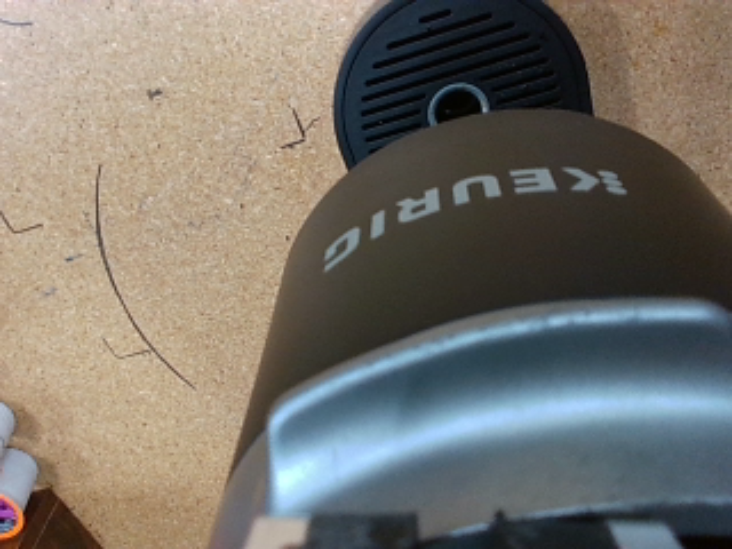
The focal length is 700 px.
Depth ordering question: the point at (51, 454) in front of the point at (573, 433) relative to the camera?
no
Find the depth of the point at (444, 394).
I'd say 9.1 cm.
How far does the point at (442, 348) lie from the point of view of this shot?
Depth: 9.2 cm.
Quick sanity check: the point at (120, 90) more than 20 cm out from the camera?
yes
How far back from the lens is the point at (335, 275)?
I'd estimate 12.5 cm.
How far into the scene is the point at (520, 454), counting from the camera?
Its depth is about 8.6 cm.
